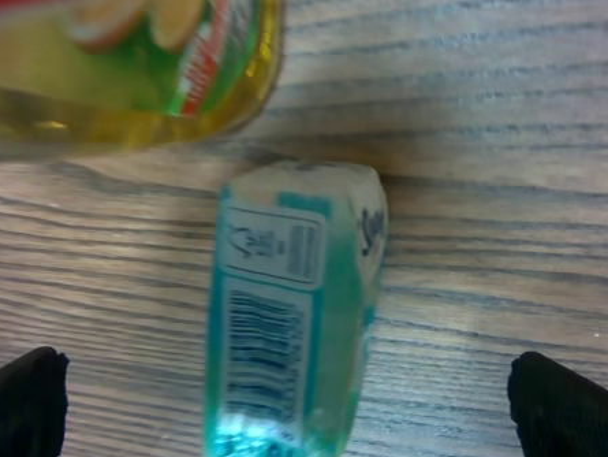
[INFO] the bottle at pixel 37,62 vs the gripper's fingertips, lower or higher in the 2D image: higher
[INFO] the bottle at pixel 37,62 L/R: left
